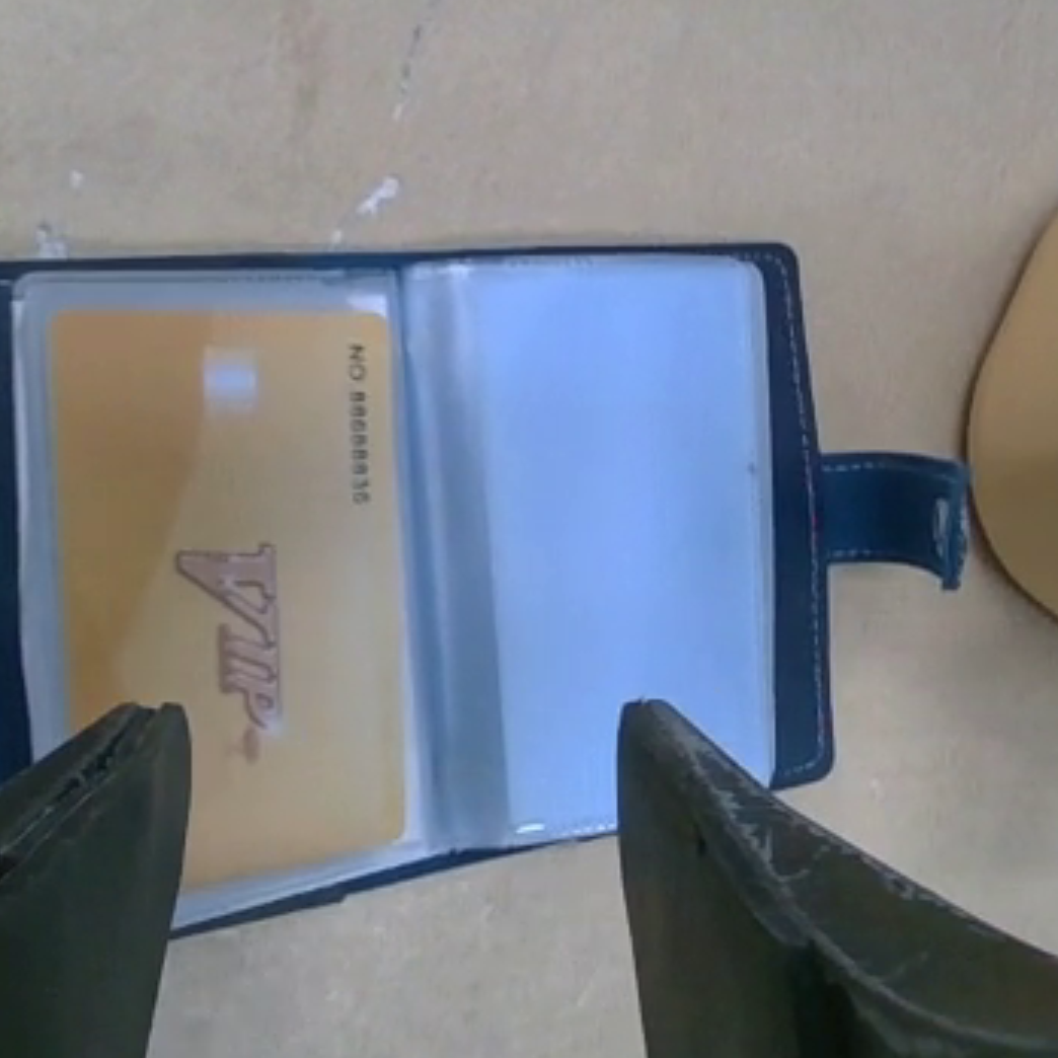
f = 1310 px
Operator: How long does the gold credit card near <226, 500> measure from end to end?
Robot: 0.084 metres.
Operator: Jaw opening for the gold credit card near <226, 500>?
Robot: 0.053 metres.
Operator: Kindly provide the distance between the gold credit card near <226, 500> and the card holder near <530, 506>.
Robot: 0.051 metres.
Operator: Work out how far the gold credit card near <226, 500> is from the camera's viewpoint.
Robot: 0.193 metres.
